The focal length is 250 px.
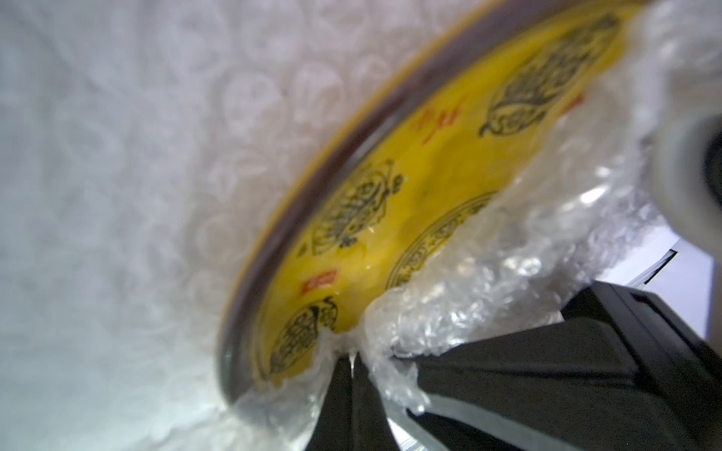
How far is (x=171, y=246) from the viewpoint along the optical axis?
5.4 centimetres

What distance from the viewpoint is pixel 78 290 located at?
5.0cm

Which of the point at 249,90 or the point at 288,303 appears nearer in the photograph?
the point at 249,90

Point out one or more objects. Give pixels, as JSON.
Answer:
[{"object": "yellow plate", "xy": [430, 187]}, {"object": "wrap", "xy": [489, 250]}]

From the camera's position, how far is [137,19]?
0.04 m

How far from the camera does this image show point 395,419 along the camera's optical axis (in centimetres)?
11.0

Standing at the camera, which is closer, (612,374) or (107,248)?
(107,248)

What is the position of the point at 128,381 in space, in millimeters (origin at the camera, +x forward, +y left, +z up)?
(67, 61, -40)

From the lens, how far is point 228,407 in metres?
0.09

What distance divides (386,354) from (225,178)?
80mm

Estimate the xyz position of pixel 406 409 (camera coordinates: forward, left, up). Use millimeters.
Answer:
(103, -20, -72)

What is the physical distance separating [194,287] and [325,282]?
35 millimetres

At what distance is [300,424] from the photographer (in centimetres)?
10.1

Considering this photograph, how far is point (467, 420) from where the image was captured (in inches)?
3.57

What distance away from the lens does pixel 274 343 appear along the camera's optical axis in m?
0.08

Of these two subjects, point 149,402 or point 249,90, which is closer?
point 249,90

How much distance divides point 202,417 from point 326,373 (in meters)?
0.04
